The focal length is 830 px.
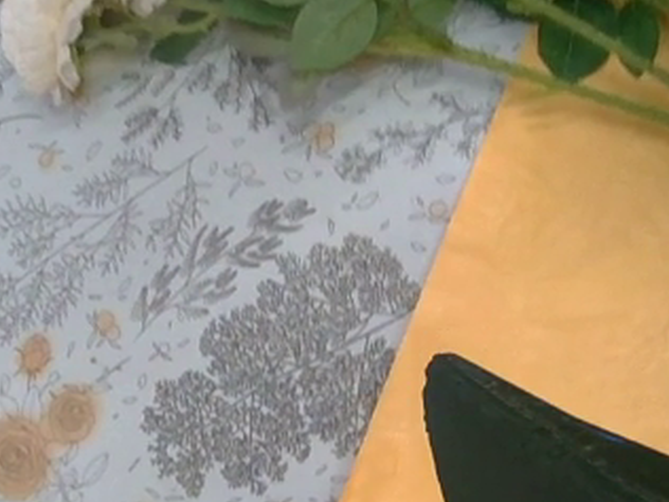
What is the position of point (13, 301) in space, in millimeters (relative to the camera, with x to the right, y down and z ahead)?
(-174, 28, 431)

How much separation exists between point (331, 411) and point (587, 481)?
0.299 meters

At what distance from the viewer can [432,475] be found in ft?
1.202

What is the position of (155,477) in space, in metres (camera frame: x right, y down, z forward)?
(-0.088, 0.112, 0.401)

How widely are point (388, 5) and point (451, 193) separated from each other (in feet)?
0.289

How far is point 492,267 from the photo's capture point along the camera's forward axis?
1.253 feet

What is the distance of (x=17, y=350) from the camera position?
427 mm

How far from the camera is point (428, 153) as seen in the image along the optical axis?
0.396 m

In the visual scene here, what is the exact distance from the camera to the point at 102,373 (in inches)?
16.33

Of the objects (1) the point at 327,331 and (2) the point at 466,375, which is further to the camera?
(1) the point at 327,331

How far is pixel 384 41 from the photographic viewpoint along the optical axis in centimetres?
38.2

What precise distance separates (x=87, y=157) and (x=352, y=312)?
165mm

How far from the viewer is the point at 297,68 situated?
0.381m

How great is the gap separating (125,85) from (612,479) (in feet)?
1.267

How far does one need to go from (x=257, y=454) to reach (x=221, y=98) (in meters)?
0.178

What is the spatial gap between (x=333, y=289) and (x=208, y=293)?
0.205ft

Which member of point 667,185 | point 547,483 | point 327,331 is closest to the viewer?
point 547,483

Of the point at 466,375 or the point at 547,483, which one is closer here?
the point at 547,483

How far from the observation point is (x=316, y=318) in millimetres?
396

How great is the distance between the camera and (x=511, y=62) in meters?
0.394

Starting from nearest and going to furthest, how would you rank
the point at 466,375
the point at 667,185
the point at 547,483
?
the point at 547,483, the point at 466,375, the point at 667,185

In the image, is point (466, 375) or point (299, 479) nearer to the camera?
point (466, 375)

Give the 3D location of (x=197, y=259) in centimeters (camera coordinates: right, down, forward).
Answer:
(-6.9, 0.4, 41.2)
